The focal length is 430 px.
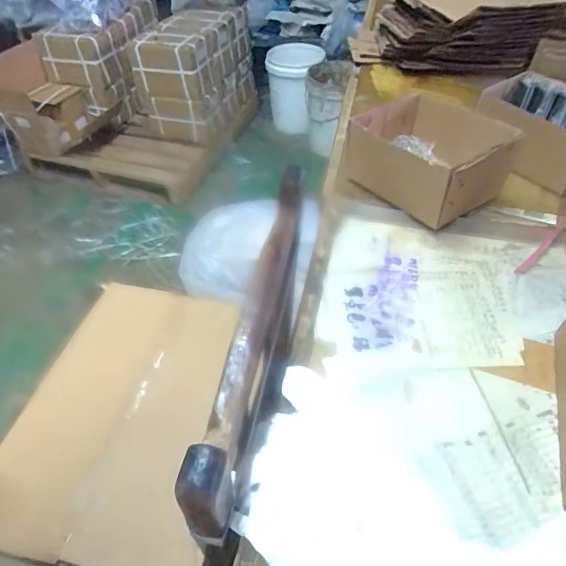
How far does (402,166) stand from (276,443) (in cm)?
38.9

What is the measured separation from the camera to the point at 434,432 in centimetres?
39.4

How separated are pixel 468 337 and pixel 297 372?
0.19 m

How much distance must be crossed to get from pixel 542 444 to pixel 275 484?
0.24 meters

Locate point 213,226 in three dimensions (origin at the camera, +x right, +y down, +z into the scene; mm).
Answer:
(-239, -195, 1468)

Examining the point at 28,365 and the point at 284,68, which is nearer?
the point at 28,365

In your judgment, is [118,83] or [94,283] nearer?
[94,283]

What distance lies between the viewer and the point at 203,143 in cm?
221.1

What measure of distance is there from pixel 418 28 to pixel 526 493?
87.8 centimetres

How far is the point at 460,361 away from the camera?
1.453ft

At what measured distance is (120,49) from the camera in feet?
6.96

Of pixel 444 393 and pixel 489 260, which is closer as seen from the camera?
pixel 444 393

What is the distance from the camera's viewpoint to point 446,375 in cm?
43.4

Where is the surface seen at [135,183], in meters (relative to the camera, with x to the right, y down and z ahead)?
(-0.725, -0.487, 2.090)

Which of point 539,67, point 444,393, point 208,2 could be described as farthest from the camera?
point 208,2

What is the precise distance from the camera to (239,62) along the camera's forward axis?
226.9 cm

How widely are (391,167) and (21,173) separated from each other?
7.234 feet

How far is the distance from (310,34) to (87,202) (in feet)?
4.87

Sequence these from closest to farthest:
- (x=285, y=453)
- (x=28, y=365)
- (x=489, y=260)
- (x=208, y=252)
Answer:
1. (x=285, y=453)
2. (x=489, y=260)
3. (x=208, y=252)
4. (x=28, y=365)

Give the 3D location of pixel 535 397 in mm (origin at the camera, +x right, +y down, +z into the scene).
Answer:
(246, 112, 414)

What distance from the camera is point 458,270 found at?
0.53 metres

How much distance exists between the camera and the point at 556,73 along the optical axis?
0.72 m

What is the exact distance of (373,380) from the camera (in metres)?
0.43
